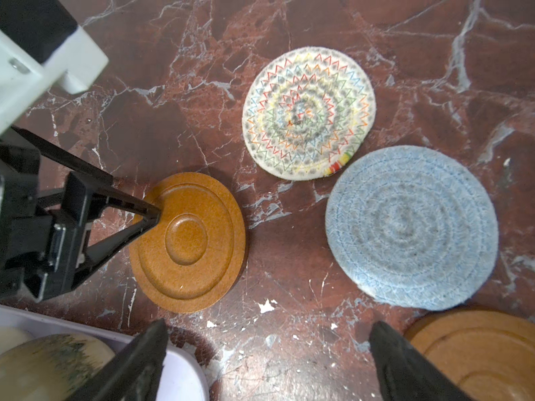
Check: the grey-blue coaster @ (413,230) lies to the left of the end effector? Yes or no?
No
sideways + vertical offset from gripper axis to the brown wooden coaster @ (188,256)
To center the brown wooden coaster @ (188,256) on the tool axis, the gripper moves 6.9 cm left and 3.8 cm down.
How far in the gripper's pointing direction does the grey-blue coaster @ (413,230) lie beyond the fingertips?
About 7.1 cm, forward only.
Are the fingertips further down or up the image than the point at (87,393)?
The fingertips are further up in the image.
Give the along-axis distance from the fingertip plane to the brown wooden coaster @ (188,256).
The brown wooden coaster @ (188,256) is 9.1 cm ahead.
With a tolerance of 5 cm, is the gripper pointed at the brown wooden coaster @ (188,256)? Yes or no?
No
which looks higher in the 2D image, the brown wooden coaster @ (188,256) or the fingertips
The brown wooden coaster @ (188,256) is higher in the 2D image.
